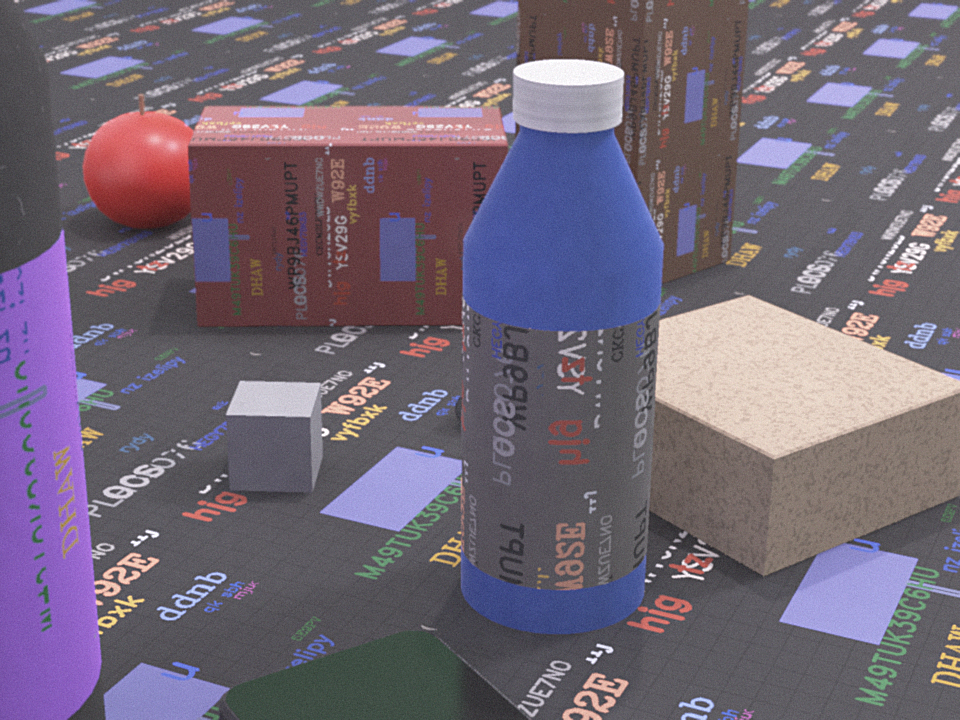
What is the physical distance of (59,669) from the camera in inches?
15.02

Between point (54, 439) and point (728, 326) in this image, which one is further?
point (728, 326)

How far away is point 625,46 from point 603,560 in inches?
11.95

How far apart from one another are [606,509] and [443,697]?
0.074 m

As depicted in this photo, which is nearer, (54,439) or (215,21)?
(54,439)

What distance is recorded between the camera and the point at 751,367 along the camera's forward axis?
578mm

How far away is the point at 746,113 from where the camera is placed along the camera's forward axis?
106.6cm

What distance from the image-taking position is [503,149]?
69.5cm

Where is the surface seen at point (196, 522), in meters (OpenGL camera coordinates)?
(-0.094, -0.054, -0.560)

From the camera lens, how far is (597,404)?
18.56 inches

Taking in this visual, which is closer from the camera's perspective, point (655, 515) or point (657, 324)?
point (657, 324)

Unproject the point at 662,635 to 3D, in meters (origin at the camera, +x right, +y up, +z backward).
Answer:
(0.054, -0.081, -0.498)

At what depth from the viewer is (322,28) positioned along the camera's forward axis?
1.290 meters

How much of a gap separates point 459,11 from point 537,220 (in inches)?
36.68

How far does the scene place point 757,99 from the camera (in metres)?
1.099

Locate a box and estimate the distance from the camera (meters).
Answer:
(793, 434), 0.529 meters

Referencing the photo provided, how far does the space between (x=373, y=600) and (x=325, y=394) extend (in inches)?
6.16

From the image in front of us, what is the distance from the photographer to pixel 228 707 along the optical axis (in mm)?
448
